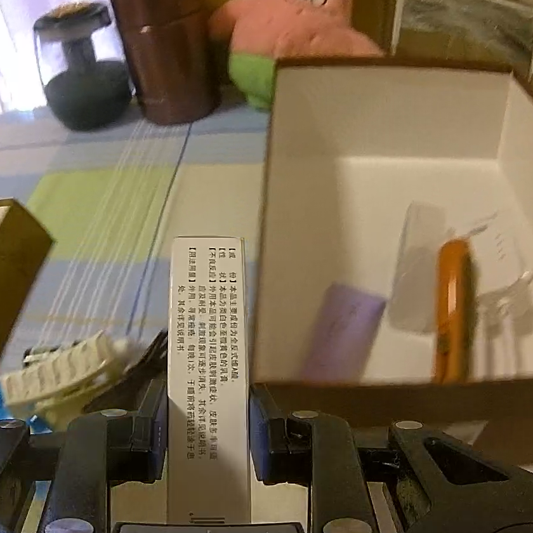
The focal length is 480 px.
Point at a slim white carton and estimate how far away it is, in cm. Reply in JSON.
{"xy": [207, 348], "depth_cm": 13.4}
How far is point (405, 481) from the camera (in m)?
0.07
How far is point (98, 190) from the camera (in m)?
0.52
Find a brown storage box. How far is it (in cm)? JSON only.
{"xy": [462, 405], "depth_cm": 18.6}
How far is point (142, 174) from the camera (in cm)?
52.4
